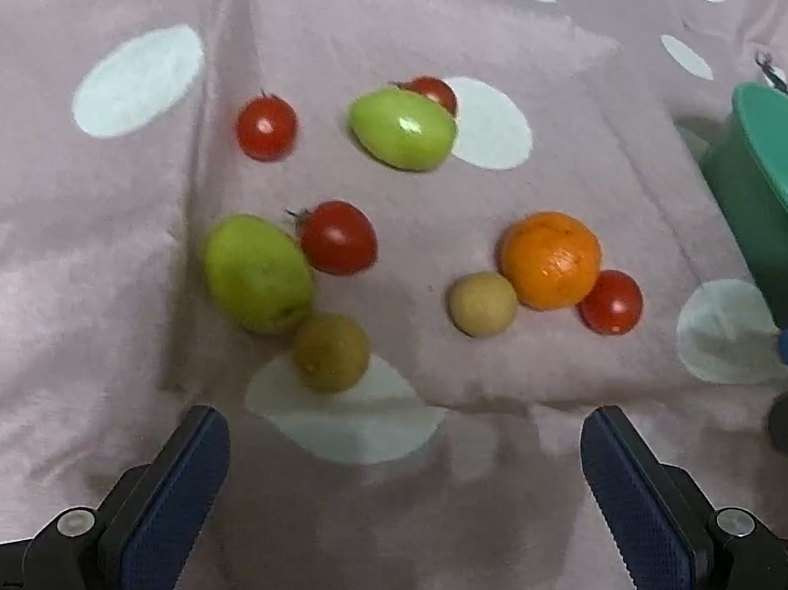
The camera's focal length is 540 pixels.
Operator: If you stood behind the lens, would the green fruit seen at (259, 274) be on your right compared to the red tomato seen at (610, 310)?
Robot: no
Operator: If the column index for the red tomato seen at (610, 310) were accidentally copied from the green fruit seen at (259, 274), would it be too small or too large, with columns numbered left to right?
Robot: too small
